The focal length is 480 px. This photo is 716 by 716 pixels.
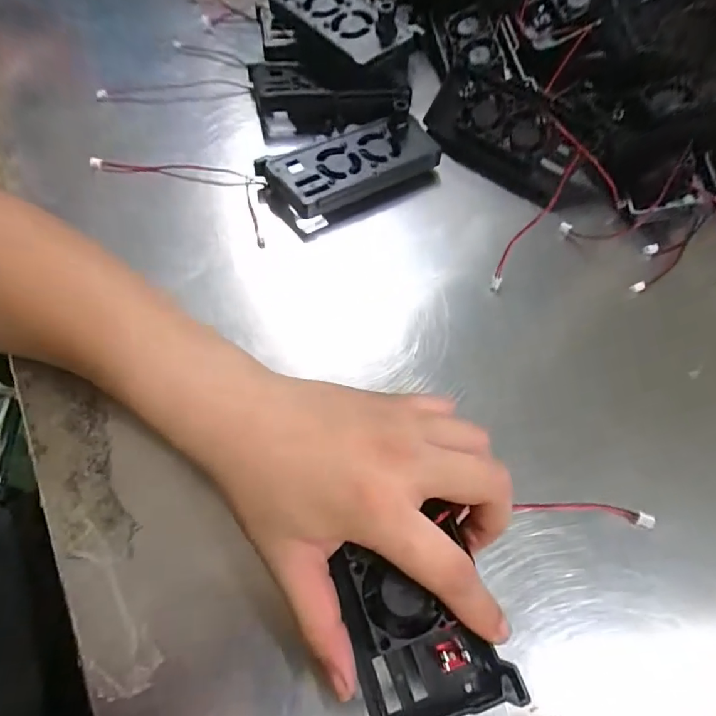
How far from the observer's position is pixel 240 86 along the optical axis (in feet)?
1.503

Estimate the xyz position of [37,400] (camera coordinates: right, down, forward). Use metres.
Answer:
(-0.205, 0.027, 0.306)

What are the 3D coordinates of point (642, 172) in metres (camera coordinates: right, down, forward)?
(0.247, -0.161, 0.416)

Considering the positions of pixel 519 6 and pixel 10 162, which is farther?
pixel 519 6

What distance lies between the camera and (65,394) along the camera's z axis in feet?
1.006

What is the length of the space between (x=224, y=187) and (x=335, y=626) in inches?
13.55

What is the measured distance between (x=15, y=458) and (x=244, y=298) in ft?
2.657

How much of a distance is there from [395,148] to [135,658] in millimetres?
393

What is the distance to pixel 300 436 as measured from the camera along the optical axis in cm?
21.2

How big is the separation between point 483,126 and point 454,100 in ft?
0.131

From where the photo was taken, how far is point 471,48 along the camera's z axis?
0.456 m

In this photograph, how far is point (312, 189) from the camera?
1.220ft

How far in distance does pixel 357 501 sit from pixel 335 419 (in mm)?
38

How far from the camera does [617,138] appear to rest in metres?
0.409

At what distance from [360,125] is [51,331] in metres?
0.291

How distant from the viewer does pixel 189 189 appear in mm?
418

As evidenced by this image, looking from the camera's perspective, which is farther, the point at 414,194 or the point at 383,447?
the point at 414,194

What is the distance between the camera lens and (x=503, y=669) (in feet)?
0.709

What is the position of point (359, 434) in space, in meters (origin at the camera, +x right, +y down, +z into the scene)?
(0.001, 0.035, 0.219)

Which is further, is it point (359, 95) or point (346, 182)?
point (359, 95)

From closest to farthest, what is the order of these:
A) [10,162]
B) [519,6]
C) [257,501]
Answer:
[257,501], [10,162], [519,6]

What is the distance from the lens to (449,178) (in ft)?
1.380

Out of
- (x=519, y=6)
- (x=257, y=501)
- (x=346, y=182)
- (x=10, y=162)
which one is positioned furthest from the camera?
(x=519, y=6)
